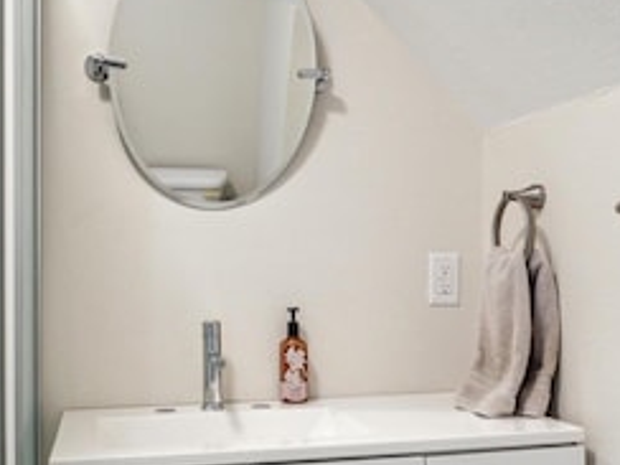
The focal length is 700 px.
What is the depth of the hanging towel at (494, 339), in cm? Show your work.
Edges: (519, 239), (482, 416)
True size ≈ 36.7 cm
Apparent size = √((519 - 482)² + (416 - 239)²) = 181 px
Distance from the camera = focal length · true size / apparent size = 700 · 36.7 / 181 = 141.9 cm
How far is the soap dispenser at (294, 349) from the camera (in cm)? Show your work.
Edges: (294, 306), (294, 404)
True size ≈ 21.8 cm
Apparent size = 404 - 306 = 98 px
Distance from the camera = focal length · true size / apparent size = 700 · 21.8 / 98 = 155.7 cm
